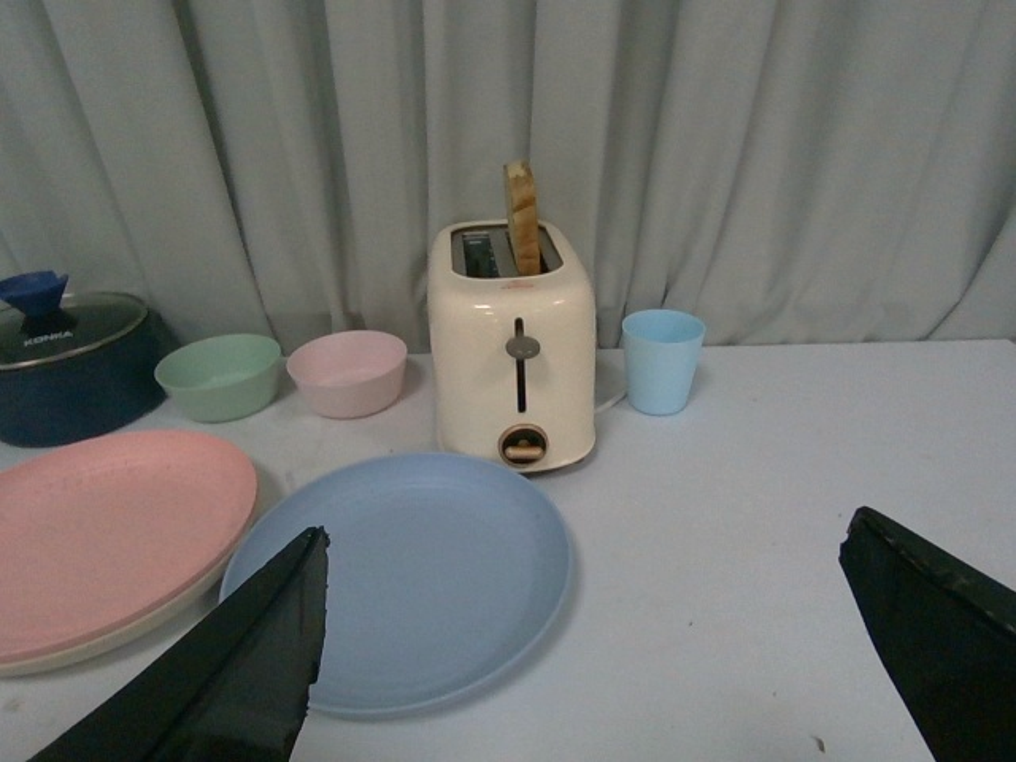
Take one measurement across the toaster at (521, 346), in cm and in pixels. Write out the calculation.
True size ~ 12.6 cm
Edges: (431, 346), (594, 346)
Apparent size = 594 - 431 = 163 px
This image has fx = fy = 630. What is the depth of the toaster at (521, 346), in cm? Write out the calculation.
Depth = focal length * true size / apparent size = 630 * 12.6 / 163 = 48.7 cm
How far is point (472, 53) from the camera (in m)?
0.540
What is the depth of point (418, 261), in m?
0.645
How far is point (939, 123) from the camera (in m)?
0.577
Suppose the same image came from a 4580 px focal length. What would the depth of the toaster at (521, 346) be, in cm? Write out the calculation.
Depth = focal length * true size / apparent size = 4580 * 12.6 / 163 = 354.0 cm
